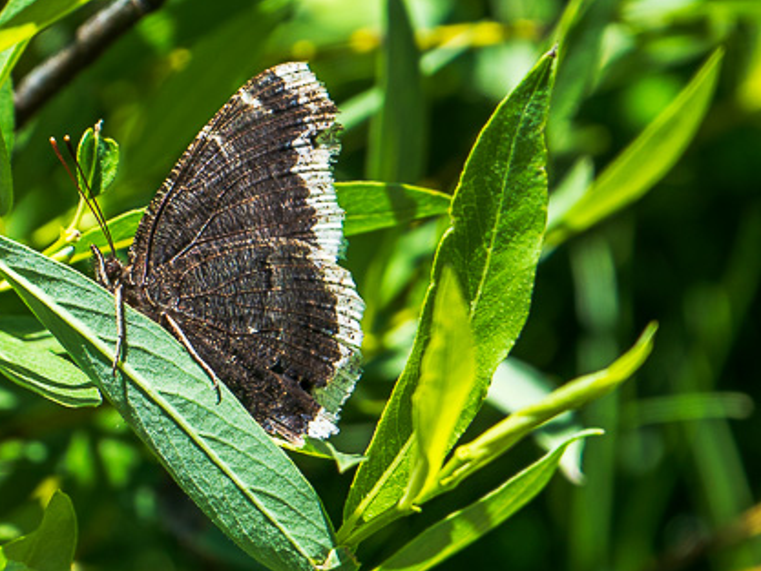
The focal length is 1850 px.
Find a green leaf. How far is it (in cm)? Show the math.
Location: (484, 292)
Edge pixels: (373, 517), (552, 57)
Size in pixels = sqrt((552 - 373)^2 + (517 - 57)^2) = 494 px
Actual size: about 6.0 cm
Distance from the camera = focal length * actual size / size in pixels = 1850 * 6.0 / 494 = 22.5 cm
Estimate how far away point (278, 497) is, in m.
0.213
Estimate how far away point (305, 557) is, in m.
0.213
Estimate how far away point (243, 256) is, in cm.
24.9
